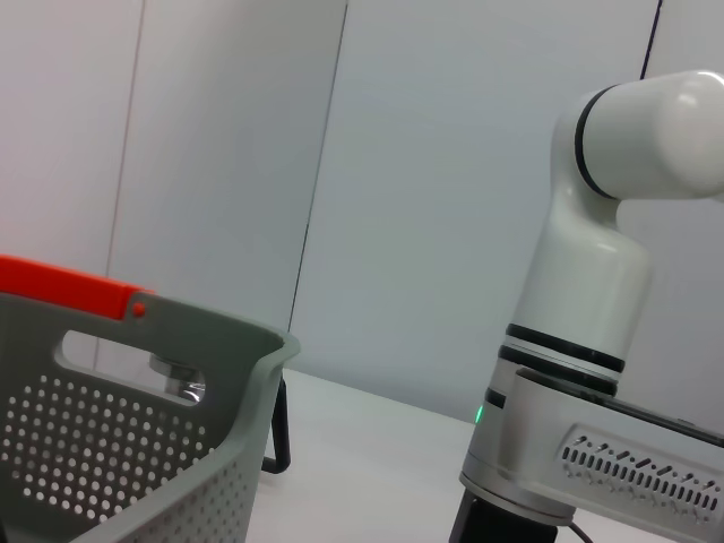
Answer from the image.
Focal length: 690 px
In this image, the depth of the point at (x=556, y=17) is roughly 34 inches.
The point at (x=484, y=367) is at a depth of 37 inches.
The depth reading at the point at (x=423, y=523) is 24 inches.
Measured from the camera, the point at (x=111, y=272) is 25 inches away.
